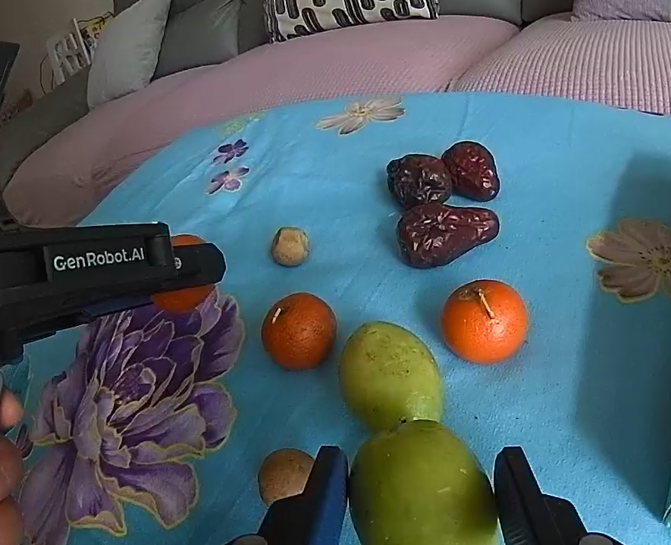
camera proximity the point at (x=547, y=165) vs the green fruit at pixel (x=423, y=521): the green fruit at pixel (x=423, y=521)
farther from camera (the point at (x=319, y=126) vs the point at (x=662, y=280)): the point at (x=319, y=126)
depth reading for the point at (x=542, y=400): 6 in
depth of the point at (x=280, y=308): 8 in
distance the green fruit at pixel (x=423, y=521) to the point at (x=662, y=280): 7 in
